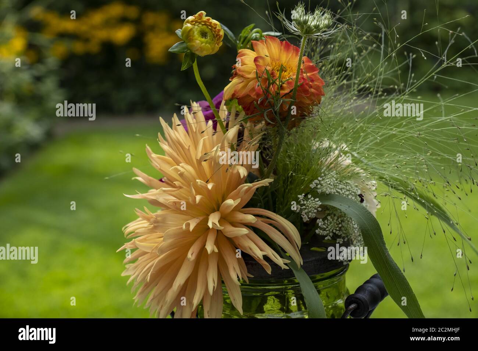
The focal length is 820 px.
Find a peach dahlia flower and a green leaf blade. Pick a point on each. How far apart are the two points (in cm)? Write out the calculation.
Peach dahlia flower: at (200, 222), depth ~ 57.3 cm
Green leaf blade: at (378, 253), depth ~ 56.0 cm
Offset across the image ~ 12.4 cm
Depth offset = 57.3 - 56.0 = 1.3 cm
Distance = sqrt(offset across the image**2 + depth offset**2) = sqrt(12.4**2 + 1.3**2) = 12.5 cm
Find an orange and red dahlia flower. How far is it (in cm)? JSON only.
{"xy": [261, 86], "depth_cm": 54.4}
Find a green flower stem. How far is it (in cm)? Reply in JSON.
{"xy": [288, 113], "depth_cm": 55.3}
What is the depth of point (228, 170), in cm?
57.4
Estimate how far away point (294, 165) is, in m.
0.593
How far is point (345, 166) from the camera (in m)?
0.600
